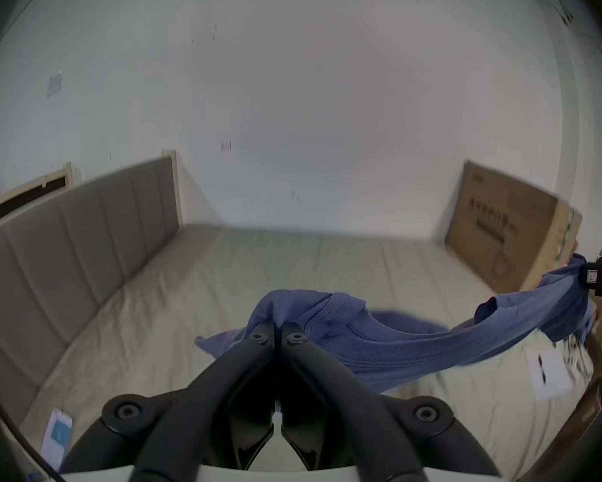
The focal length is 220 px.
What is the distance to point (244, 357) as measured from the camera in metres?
0.07

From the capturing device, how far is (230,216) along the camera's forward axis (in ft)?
3.33

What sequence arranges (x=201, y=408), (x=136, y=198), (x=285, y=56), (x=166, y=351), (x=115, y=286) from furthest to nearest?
(x=285, y=56) > (x=136, y=198) > (x=115, y=286) > (x=166, y=351) > (x=201, y=408)

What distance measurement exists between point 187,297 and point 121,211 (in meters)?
0.35

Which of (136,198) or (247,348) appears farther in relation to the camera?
(136,198)

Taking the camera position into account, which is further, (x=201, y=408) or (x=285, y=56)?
(x=285, y=56)

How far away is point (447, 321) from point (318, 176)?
2.507 feet

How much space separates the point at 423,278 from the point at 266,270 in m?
0.60

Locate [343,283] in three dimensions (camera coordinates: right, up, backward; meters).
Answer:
(0.142, -0.141, -0.703)

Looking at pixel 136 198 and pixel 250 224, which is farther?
pixel 250 224

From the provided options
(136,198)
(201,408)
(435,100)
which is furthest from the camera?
(435,100)

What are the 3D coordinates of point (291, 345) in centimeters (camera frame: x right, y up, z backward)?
(-0.3, -4.4, -8.4)

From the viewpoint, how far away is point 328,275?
73.6 centimetres

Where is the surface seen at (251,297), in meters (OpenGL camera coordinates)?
(-0.141, -0.164, -0.597)

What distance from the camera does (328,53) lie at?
674 millimetres

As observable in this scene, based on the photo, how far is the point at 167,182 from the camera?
794mm

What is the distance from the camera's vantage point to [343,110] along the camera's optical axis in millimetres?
800

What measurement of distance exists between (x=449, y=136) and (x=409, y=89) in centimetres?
31.6

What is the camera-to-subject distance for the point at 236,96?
75.4 centimetres

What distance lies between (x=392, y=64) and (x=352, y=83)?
8.92 inches

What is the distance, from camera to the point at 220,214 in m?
1.01

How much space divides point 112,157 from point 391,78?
1485 mm

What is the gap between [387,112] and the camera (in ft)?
2.62
